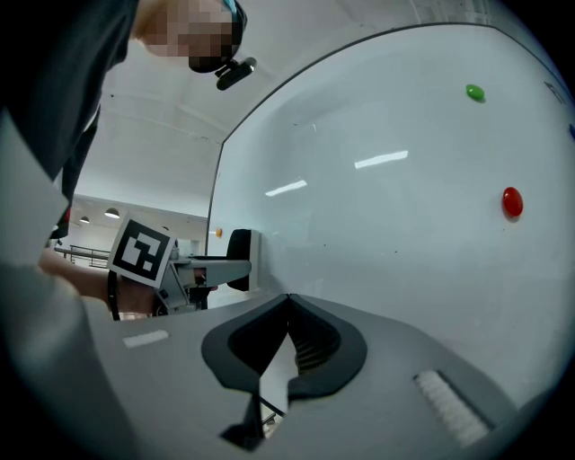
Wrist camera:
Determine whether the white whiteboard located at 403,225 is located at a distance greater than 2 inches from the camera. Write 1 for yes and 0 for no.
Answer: 1
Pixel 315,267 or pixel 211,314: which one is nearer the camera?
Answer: Pixel 211,314
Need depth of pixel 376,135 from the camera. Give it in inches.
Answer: About 5.5 inches
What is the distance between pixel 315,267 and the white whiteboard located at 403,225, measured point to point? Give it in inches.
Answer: About 4.5 inches
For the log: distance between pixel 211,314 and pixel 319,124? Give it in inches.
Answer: About 11.4 inches
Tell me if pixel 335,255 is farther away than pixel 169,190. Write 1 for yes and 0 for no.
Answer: 0
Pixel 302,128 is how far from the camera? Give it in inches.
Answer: About 9.0 inches
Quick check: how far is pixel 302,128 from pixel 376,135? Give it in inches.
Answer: About 5.6 inches
